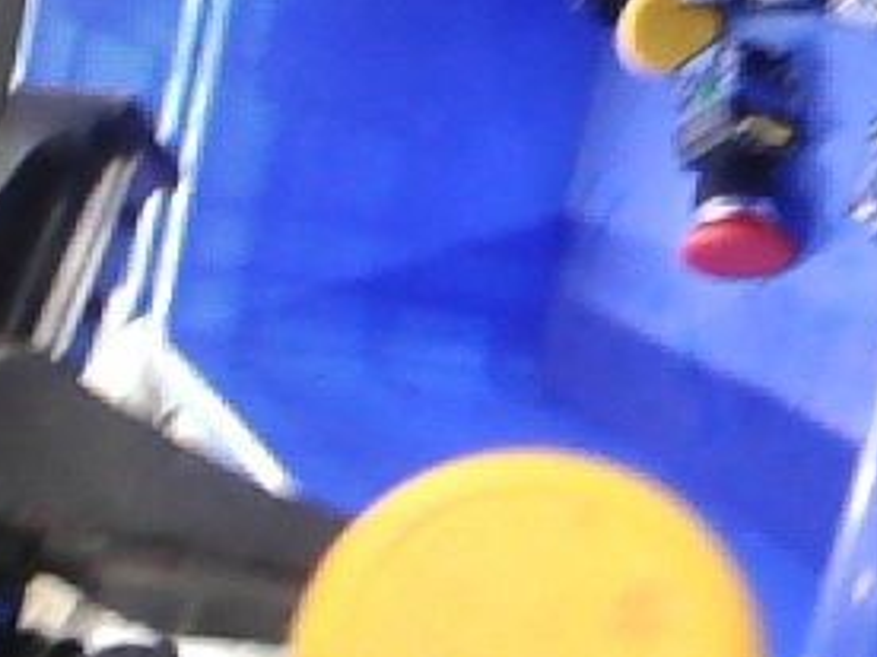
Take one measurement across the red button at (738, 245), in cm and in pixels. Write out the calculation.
Physical size ≈ 3.7 cm
Endpoints: (684, 245), (795, 245)
Size in pixels = 795 − 684 = 111 px
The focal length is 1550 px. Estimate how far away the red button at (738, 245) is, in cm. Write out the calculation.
Distance = focal length × physical size / size in pixels = 1550 × 3.7 / 111 = 51.7 cm
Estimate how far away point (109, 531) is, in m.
0.181
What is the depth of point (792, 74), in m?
0.528
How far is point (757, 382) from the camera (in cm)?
52.4
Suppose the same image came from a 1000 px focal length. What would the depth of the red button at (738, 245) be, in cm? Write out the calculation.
Distance = focal length × physical size / size in pixels = 1000 × 3.7 / 111 = 33.3 cm
